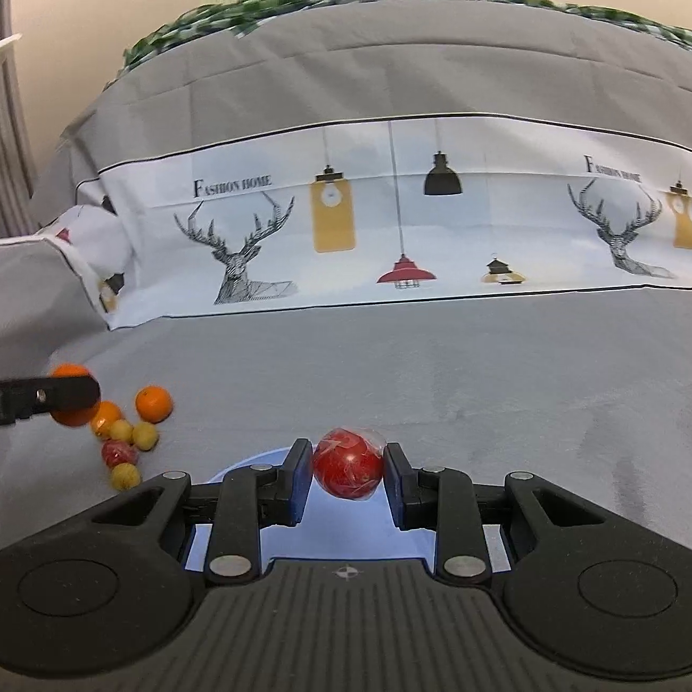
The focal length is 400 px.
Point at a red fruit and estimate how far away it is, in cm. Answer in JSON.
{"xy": [347, 464], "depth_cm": 13.1}
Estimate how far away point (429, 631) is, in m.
0.04
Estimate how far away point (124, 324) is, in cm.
53.7
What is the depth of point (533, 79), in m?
0.45
